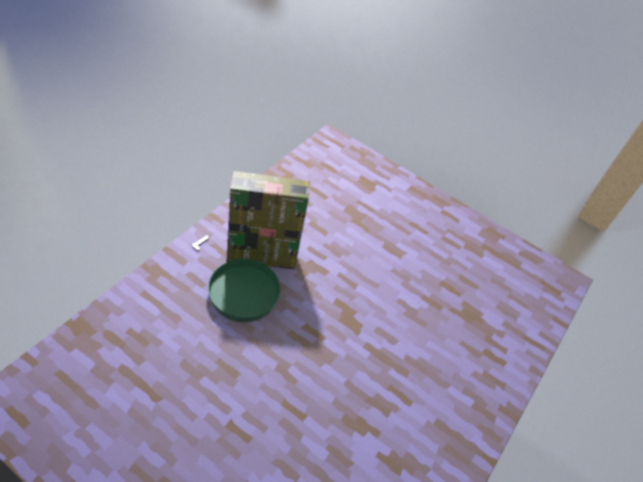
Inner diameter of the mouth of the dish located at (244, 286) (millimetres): 134 mm
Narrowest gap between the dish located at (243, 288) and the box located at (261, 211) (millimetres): 6 mm
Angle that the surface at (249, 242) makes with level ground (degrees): 90 deg
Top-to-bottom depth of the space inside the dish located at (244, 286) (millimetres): 20 mm
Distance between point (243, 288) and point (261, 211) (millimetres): 168 mm
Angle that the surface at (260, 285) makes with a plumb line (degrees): 90 deg
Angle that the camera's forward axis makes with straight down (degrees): 41 deg
